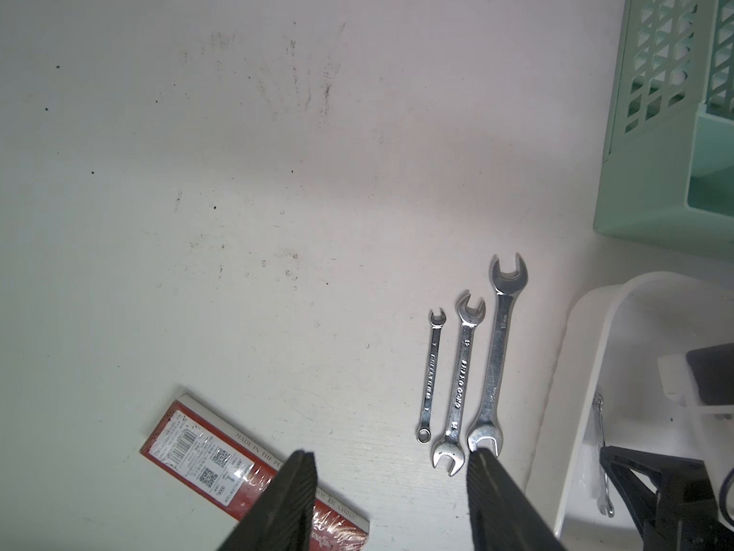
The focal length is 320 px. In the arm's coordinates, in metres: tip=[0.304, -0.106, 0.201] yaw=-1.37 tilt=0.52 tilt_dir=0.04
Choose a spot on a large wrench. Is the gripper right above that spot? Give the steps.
Large wrench: at (448, 448)
Going straight down, the gripper lands at: (375, 352)
Offset right in the picture ≈ 0.066 m
Offset up in the picture ≈ -0.082 m
Picture right, in the arm's axes = (cos(yaw), sin(yaw)) = (cos(-1.37), sin(-1.37)) = (0.199, -0.980)
Picture up, in the arm's axes = (-sin(yaw), cos(yaw)) = (0.980, 0.199)
Move = offset right × picture right + offset up × picture up = 0.066 × (0.199, -0.980) + (-0.082) × (0.980, 0.199) = (-0.067, -0.081) m
New position = tip + move = (0.304, -0.106) + (-0.067, -0.081) = (0.237, -0.187) m
Length of the move = √((-0.067)² + (-0.081)²) = 0.105 m
Lined up (within 0.02 m)? 0.105 ≥ 0.02, so no
